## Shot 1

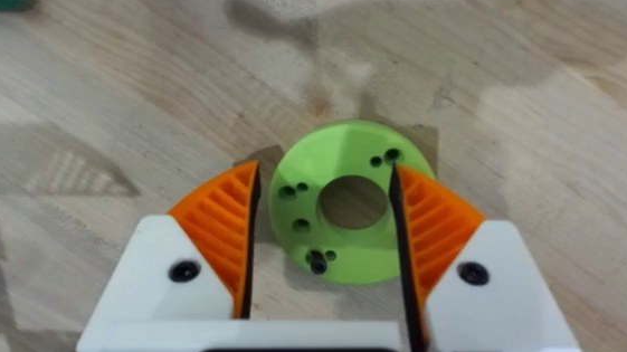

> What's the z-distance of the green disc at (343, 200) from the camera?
23.5 cm
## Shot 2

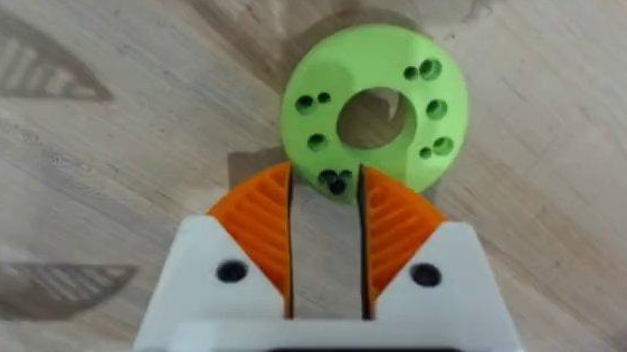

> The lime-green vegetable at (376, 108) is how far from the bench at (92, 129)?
14.5 cm
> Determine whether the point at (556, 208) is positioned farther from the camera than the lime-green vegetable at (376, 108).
Yes
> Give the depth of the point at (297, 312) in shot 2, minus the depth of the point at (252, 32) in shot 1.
4.9 cm
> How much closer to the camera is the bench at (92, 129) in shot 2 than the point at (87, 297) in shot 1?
6.7 cm
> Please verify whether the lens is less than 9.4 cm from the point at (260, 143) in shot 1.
No
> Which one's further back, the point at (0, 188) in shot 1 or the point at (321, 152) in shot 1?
The point at (0, 188) in shot 1
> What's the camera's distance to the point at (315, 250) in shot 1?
22.8 cm
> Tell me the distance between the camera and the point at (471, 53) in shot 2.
20.2 cm
